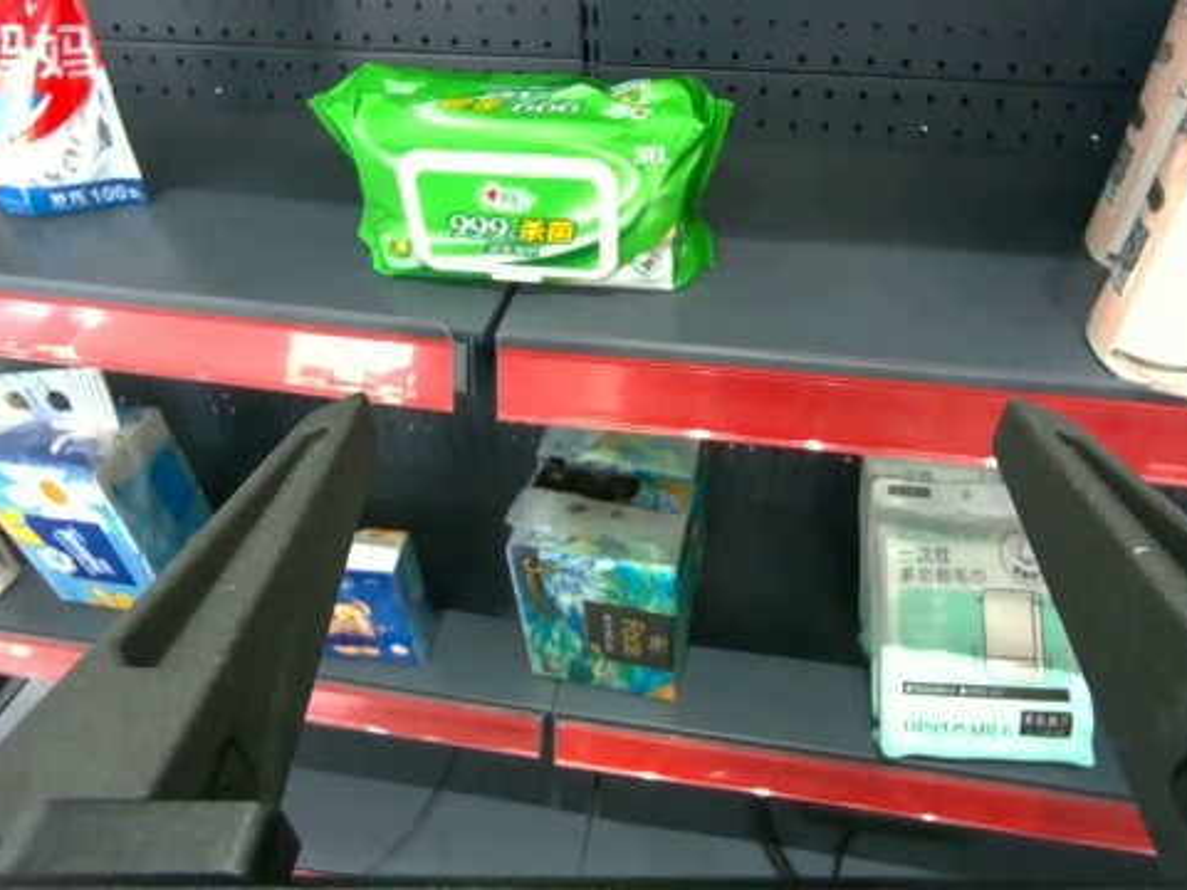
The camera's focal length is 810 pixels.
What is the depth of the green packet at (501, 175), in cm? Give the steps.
True span: about 18.5 cm
Opposite edges: (357, 170), (705, 184)
Span in the image = sqrt((705 - 357)^2 + (184 - 170)^2) = 348 px
Distance from the camera = focal length * true span / span in the image = 810 * 18.5 / 348 = 43.1 cm
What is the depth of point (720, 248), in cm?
50.7
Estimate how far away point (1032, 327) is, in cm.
44.3
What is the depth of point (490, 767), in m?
0.98
